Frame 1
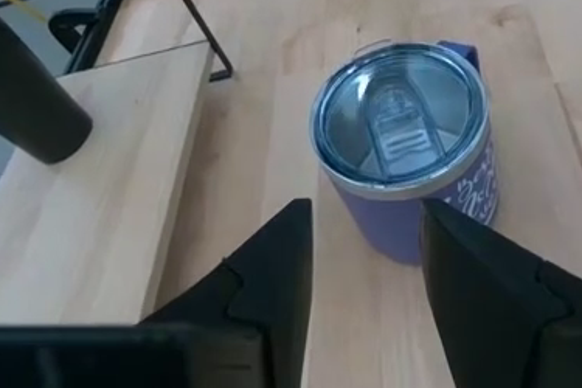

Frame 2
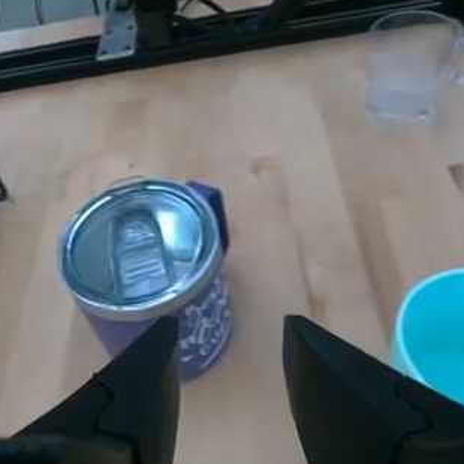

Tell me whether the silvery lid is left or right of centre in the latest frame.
Left
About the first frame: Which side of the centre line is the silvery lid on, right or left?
Right
